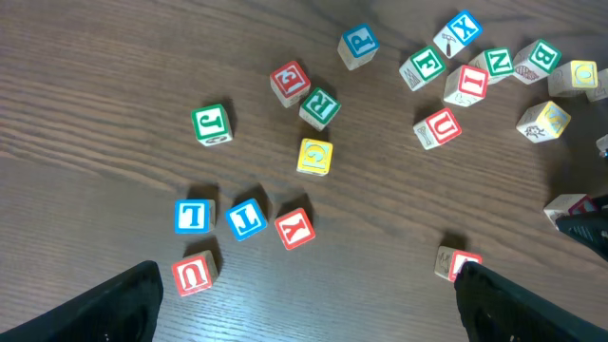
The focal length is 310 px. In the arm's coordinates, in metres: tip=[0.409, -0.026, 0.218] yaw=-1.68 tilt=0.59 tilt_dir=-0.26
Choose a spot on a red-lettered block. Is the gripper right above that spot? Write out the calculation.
Red-lettered block: at (294, 227)
Going straight down, the gripper lands at: (283, 233)
Error right in the picture: about 0.010 m
Error up in the picture: about 0.005 m
Picture right, in the arm's axes = (cos(yaw), sin(yaw)) = (cos(-1.68), sin(-1.68)) = (-0.109, -0.994)
Picture up, in the arm's axes = (-sin(yaw), cos(yaw)) = (0.994, -0.109)
Move = error right * picture right + error up * picture up = 0.010 * (-0.109, -0.994) + 0.005 * (0.994, -0.109) = (0.004, -0.010) m
Goal = tip + move = (0.409, -0.026) + (0.004, -0.010) = (0.413, -0.036) m
Length of the move = sqrt(0.004^2 + (-0.010)^2) = 0.011 m
Lined up (within 0.02 m)? 0.011 < 0.02, so yes
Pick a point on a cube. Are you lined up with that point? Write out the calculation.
Cube: at (463, 28)
Going straight down, the gripper lands at: (283, 233)
Error right in the picture: about 0.182 m
Error up in the picture: about 0.210 m
Picture right, in the arm's axes = (cos(yaw), sin(yaw)) = (cos(-1.68), sin(-1.68)) = (-0.109, -0.994)
Picture up, in the arm's axes = (-sin(yaw), cos(yaw)) = (0.994, -0.109)
Move = error right * picture right + error up * picture up = 0.182 * (-0.109, -0.994) + 0.210 * (0.994, -0.109) = (0.189, -0.204) m
Goal = tip + move = (0.409, -0.026) + (0.189, -0.204) = (0.598, -0.230) m
Length of the move = sqrt(0.189^2 + (-0.204)^2) = 0.278 m
Lined up (within 0.02 m)? 0.278 >= 0.02, so no
